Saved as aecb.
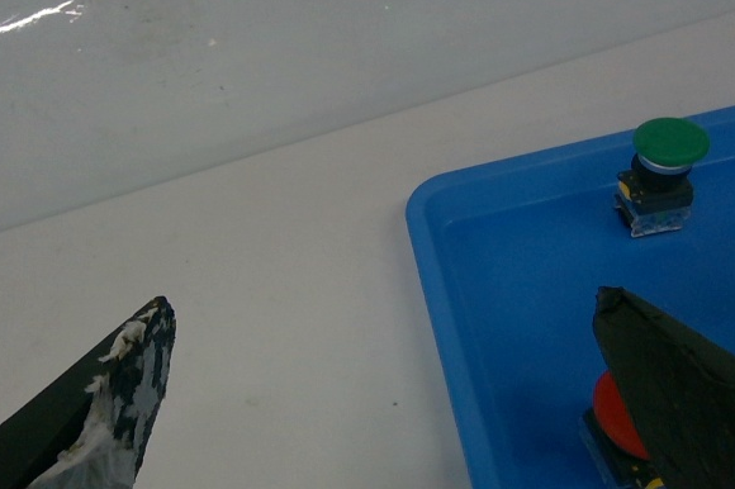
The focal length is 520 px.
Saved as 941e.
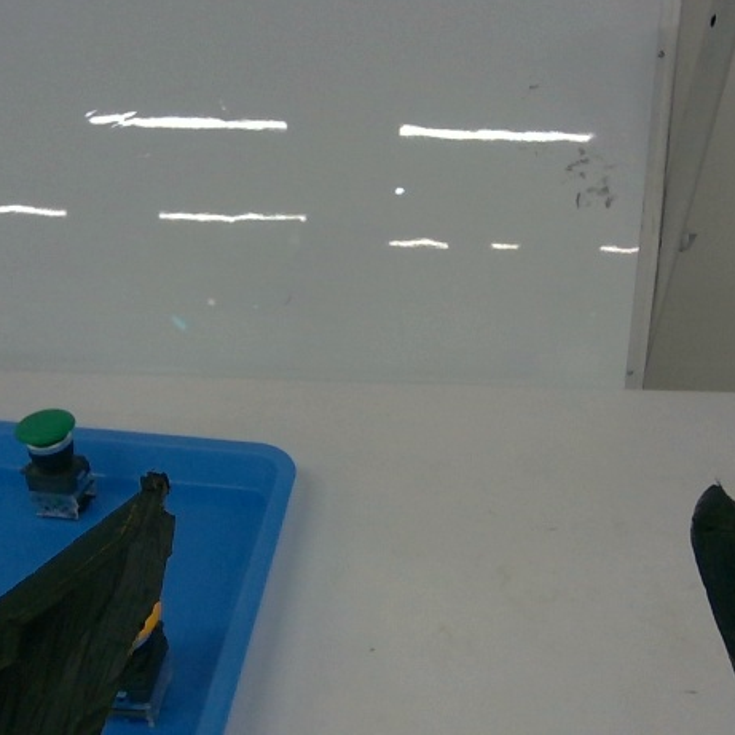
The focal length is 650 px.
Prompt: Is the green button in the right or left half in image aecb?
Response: Right

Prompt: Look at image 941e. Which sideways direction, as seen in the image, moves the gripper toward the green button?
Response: Left

